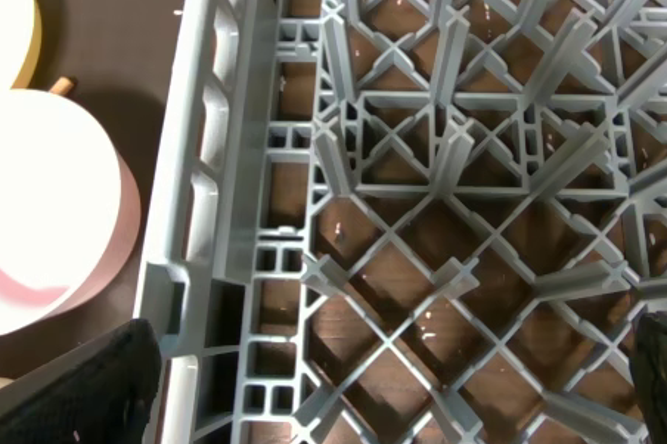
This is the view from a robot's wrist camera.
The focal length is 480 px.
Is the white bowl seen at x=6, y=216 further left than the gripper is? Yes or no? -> yes
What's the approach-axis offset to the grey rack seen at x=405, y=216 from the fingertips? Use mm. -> Estimated 150 mm.
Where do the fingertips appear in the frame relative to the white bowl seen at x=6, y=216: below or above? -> In the frame, the fingertips are below the white bowl seen at x=6, y=216.
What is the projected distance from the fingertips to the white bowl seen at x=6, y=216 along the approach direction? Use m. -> Around 0.161 m to go.
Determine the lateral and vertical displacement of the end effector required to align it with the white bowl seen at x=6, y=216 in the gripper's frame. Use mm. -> Move the gripper 213 mm left and 56 mm down.
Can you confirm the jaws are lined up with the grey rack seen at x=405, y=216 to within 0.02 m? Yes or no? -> no
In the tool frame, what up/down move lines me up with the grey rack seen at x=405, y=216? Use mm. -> For the arm to point straight at the grey rack seen at x=405, y=216, its up/down shift in the gripper's frame is 49 mm down.
